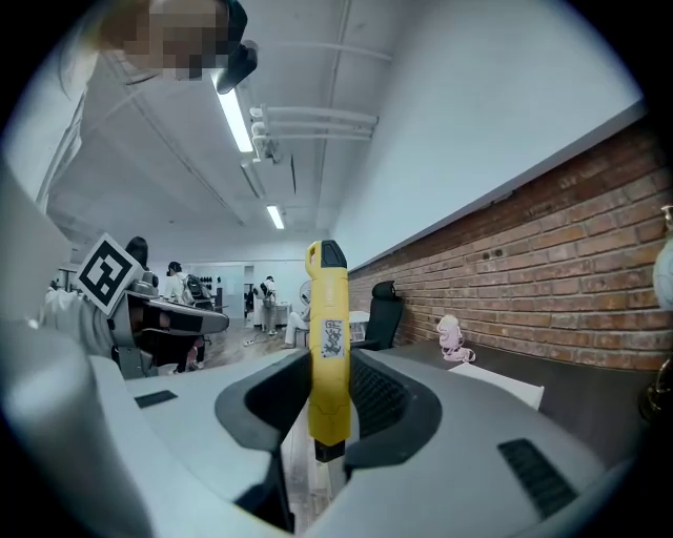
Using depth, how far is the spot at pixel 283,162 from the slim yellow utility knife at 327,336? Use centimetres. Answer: approximately 263.7cm
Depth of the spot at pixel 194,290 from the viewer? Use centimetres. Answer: approximately 168.9cm
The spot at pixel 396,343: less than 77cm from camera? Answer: nope
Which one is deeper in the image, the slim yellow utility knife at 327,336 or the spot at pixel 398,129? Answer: the spot at pixel 398,129
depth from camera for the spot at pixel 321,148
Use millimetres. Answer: approximately 1997mm
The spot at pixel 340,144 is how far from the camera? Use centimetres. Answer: approximately 189.5cm
